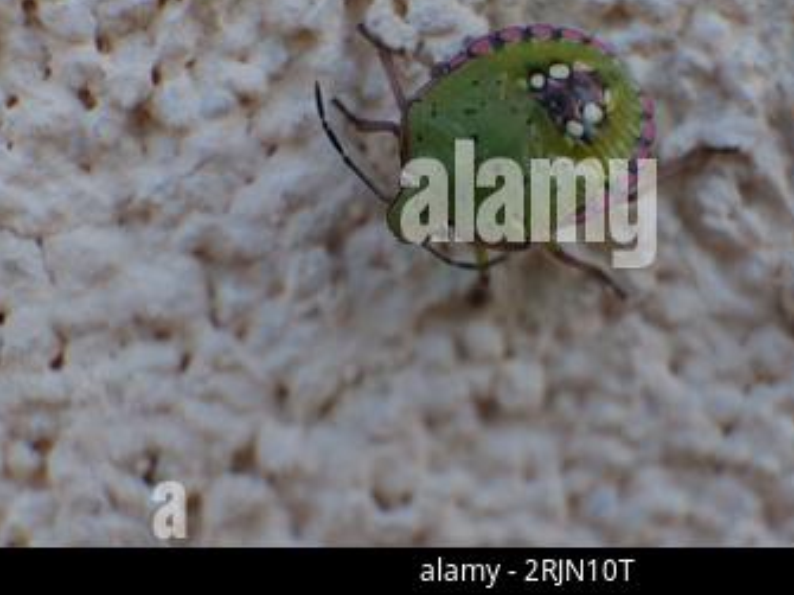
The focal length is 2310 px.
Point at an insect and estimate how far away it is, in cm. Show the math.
Pixel: (515, 119)
Edges: (325, 133), (724, 148)
Size in pixels = √((724 - 325)² + (148 - 133)²) = 399 px
Real size ≈ 1.6 cm
Distance from the camera = focal length × real size / size in pixels = 2310 × 1.6 / 399 = 9.3 cm
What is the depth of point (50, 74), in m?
0.093
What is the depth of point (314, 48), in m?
0.095
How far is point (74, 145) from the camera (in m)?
0.093
